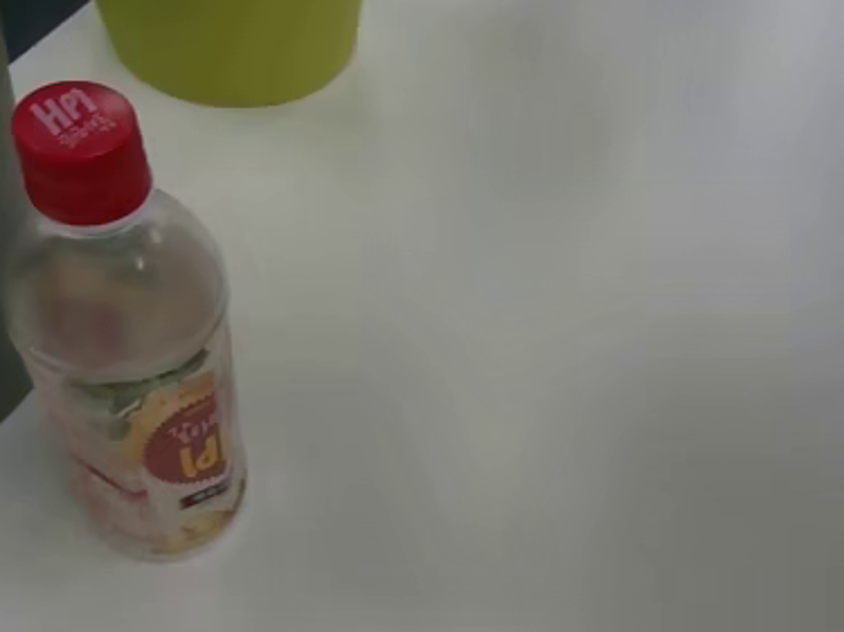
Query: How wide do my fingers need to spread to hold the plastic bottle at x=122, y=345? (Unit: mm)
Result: The plastic bottle at x=122, y=345: about 61 mm.
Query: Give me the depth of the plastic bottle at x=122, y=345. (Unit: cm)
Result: 25.5 cm from the camera.
